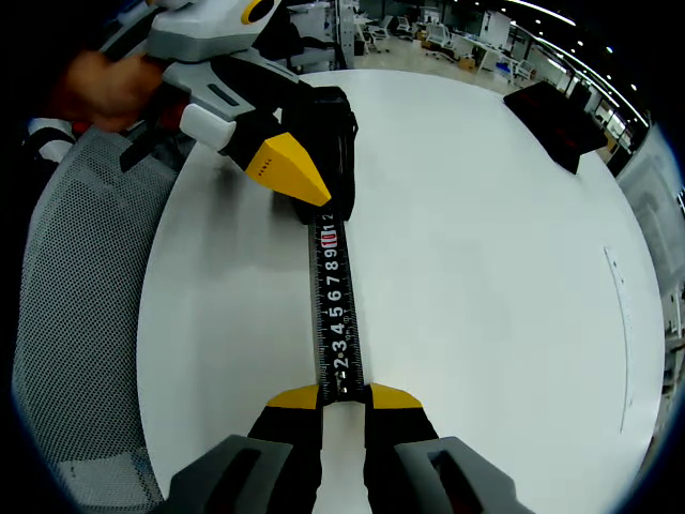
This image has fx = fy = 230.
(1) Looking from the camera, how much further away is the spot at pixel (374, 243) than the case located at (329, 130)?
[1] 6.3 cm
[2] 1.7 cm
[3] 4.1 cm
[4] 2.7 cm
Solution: 3
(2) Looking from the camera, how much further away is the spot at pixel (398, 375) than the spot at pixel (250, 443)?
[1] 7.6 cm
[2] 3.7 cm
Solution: 1
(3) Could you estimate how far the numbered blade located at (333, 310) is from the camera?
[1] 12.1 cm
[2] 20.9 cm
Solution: 1
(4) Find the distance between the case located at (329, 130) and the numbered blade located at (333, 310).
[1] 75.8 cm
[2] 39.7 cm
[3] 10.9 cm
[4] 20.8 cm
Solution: 3
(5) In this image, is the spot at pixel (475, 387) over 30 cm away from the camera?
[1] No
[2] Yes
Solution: 1
